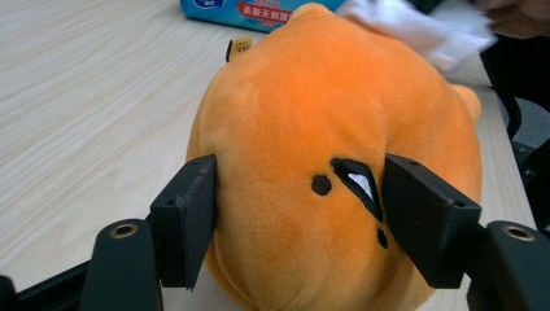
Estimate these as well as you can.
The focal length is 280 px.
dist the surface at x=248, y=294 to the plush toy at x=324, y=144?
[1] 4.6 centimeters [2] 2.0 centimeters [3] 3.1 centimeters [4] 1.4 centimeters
1

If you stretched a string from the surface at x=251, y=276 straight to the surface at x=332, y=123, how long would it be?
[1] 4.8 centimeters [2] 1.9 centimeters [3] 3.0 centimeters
1

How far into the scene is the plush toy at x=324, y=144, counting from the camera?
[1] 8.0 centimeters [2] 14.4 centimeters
1

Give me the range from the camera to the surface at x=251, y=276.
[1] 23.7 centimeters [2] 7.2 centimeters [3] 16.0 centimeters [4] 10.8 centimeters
2

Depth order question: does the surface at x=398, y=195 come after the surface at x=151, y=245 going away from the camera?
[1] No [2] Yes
2

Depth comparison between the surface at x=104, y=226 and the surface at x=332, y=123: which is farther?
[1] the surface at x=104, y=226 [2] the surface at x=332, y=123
1

